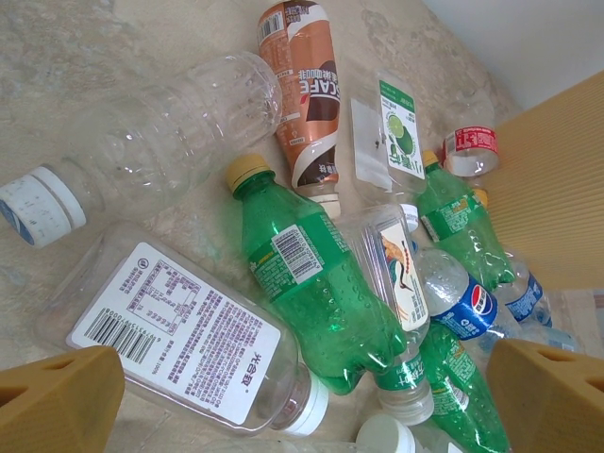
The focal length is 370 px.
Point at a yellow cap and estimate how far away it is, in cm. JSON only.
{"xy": [248, 170], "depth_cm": 24.3}
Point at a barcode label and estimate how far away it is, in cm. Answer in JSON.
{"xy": [179, 335], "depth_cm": 17.8}
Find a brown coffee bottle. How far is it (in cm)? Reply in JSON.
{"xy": [302, 85], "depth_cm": 26.4}
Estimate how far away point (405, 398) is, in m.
0.272
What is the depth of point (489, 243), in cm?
36.8
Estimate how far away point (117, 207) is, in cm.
17.5
